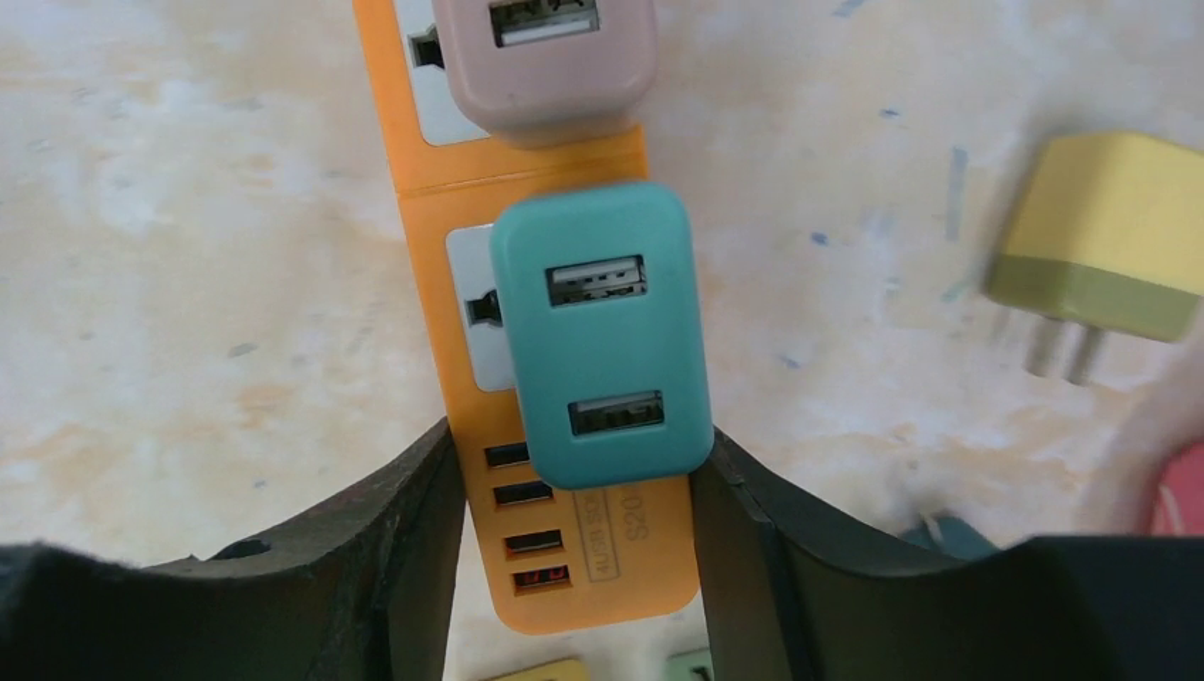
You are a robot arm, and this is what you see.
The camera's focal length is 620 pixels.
Of the statements the orange power strip at (616, 575) is nearer or the teal USB plug at (591, 248) is nearer, regarding closeness to the lens, which one holds? The teal USB plug is nearer.
With focus locked on the orange power strip at (616, 575), does the beige USB plug at (550, 60) sit behind the focus or in front of the focus? In front of the focus.
A scanner reads this picture one horizontal line at a time, beginning with the top line. Which of the orange power strip at (616, 575) or the beige USB plug at (550, 60) does it reach first? The beige USB plug.
